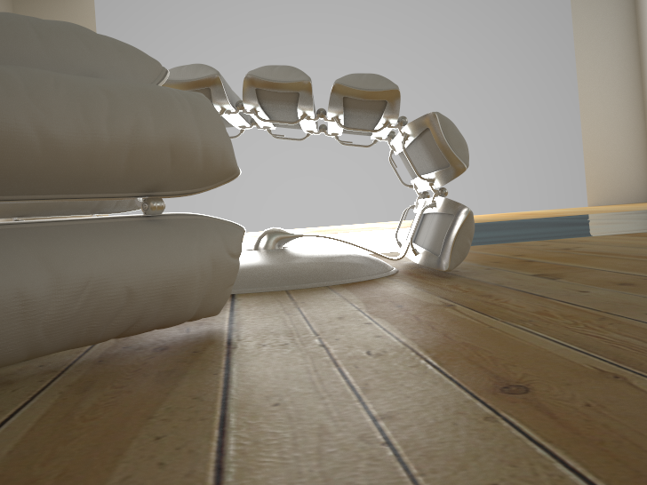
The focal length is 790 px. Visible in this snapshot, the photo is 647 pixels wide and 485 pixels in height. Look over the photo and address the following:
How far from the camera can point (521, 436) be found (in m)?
0.46

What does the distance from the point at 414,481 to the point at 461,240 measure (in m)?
1.05

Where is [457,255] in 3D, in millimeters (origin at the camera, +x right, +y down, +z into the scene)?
(239, 22, 1416)

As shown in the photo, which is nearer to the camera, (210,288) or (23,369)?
(23,369)

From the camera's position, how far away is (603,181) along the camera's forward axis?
7.68m

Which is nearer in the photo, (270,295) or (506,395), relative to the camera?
(506,395)

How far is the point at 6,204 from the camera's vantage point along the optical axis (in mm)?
1498

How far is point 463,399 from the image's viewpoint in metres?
0.55

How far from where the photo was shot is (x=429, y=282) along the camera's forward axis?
4.54ft

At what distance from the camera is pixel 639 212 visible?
4.50 m

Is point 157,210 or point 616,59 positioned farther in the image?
point 616,59

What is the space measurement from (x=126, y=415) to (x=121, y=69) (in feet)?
1.77

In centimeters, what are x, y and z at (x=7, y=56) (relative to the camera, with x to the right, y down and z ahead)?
(-34, -20, 83)

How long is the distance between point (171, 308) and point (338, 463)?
1.56 ft

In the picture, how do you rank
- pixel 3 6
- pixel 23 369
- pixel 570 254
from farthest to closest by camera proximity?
1. pixel 3 6
2. pixel 570 254
3. pixel 23 369

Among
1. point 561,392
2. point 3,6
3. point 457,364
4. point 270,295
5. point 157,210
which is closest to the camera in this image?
point 561,392

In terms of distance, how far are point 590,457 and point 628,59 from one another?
8.03 m

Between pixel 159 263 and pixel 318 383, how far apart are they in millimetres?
285

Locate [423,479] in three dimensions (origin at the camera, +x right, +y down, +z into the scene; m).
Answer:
(0.05, 0.12, 0.40)

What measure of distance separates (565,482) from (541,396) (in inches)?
6.5

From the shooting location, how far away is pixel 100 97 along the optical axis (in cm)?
79

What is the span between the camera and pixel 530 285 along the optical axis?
1.21 m

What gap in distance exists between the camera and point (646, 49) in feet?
24.8
